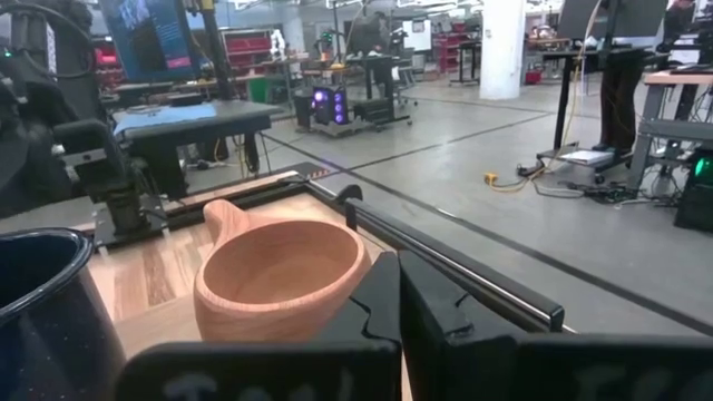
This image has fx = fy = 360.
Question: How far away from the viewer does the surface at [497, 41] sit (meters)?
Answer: Approximately 4.872 meters.

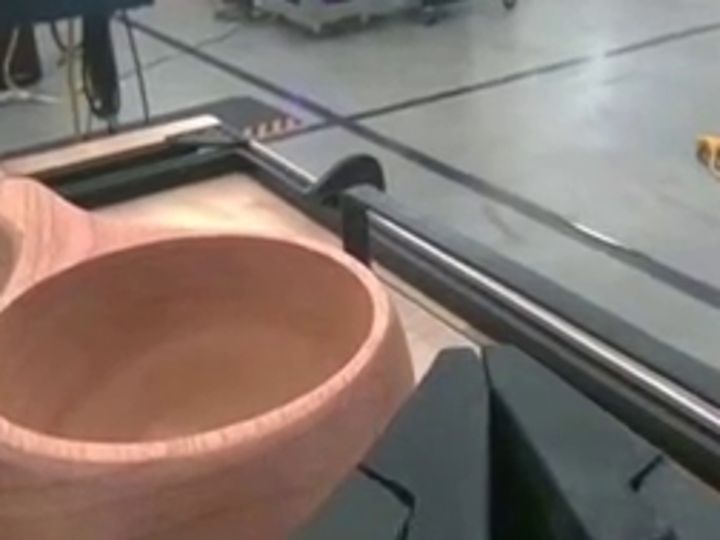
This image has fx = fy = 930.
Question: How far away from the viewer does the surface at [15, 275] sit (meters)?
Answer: Approximately 0.212 meters.

